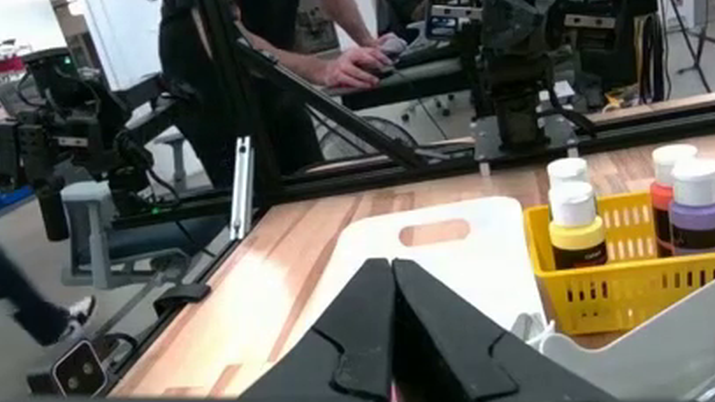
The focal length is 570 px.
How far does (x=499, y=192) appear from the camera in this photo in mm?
675

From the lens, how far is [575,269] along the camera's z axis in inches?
14.50

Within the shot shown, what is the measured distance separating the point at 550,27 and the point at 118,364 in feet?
1.618

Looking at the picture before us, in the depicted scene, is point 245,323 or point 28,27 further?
point 28,27

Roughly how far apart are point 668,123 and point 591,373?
0.521 metres

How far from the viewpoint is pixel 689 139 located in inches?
27.06

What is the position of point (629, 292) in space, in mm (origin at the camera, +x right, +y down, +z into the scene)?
(172, 58, 369)

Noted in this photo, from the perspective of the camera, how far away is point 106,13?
3.771 meters

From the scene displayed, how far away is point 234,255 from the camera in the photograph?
692mm

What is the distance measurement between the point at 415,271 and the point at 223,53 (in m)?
0.722

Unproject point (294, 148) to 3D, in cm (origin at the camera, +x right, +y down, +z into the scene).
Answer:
(-10.1, -8.4, 90.6)

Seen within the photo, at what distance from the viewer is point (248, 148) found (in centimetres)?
79.5

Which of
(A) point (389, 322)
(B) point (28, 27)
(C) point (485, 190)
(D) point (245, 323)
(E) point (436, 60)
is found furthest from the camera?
(B) point (28, 27)

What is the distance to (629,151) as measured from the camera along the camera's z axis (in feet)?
2.269

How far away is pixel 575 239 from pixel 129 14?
13.589 ft

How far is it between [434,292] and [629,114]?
0.796 m

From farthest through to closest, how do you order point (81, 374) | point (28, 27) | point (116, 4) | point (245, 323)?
point (28, 27), point (116, 4), point (245, 323), point (81, 374)

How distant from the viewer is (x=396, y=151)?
76.9 cm

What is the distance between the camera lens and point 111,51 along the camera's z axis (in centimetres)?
383.4

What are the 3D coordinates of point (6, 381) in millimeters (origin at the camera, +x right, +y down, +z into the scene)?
(-1416, 729, 2260)

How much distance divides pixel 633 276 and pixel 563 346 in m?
0.113

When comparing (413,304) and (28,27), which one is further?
(28,27)

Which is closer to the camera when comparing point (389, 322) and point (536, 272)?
point (389, 322)
